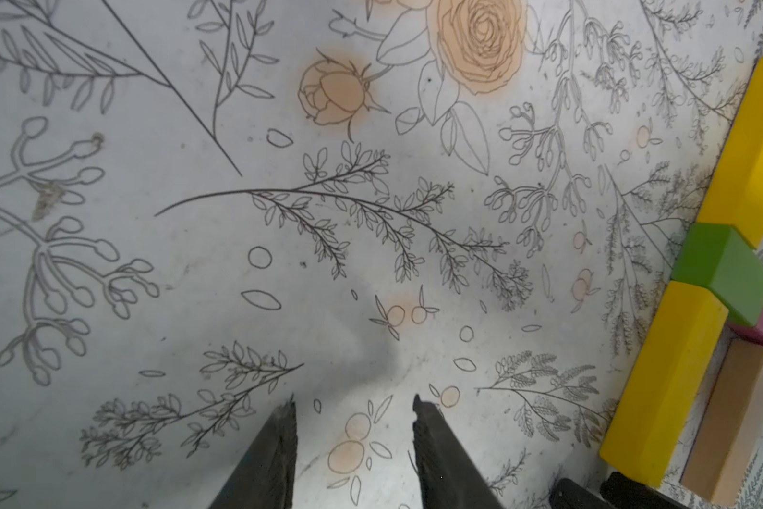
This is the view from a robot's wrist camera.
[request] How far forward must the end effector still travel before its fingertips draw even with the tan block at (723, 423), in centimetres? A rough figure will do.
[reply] 6 centimetres
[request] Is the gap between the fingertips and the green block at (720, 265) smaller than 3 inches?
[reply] nope
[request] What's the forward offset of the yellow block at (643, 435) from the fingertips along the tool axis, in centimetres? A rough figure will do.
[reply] 3 centimetres
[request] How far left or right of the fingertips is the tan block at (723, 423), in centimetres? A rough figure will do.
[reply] right: 22 centimetres
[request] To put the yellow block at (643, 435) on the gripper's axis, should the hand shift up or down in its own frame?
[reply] down
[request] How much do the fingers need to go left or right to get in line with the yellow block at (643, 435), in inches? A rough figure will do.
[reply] right: 5 inches
